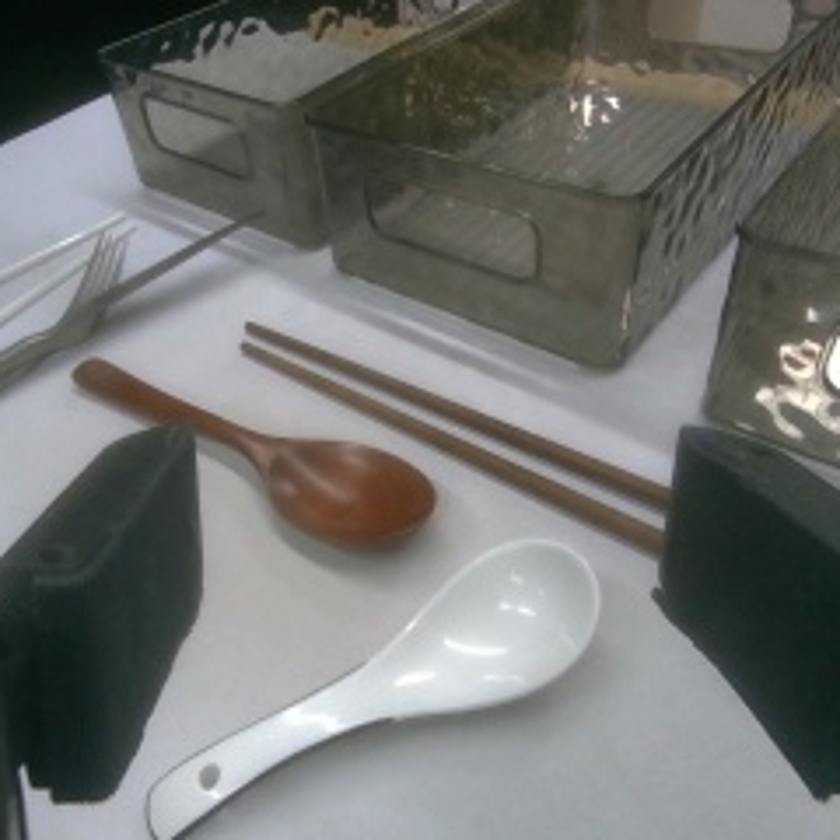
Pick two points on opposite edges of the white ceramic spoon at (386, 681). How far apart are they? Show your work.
True span ~ 13.3 cm
Endpoints: (149, 801), (593, 578)
Span in the image = sqrt((593 - 149)**2 + (801 - 578)**2) = 497 px
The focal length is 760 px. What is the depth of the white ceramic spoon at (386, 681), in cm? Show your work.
Distance from the camera = focal length * true span / span in the image = 760 * 13.3 / 497 = 20.3 cm
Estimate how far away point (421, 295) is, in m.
0.340
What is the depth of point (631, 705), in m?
0.206
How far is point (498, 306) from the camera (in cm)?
31.1
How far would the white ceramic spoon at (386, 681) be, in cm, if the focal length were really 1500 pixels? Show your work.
Distance from the camera = focal length * true span / span in the image = 1500 * 13.3 / 497 = 40.1 cm
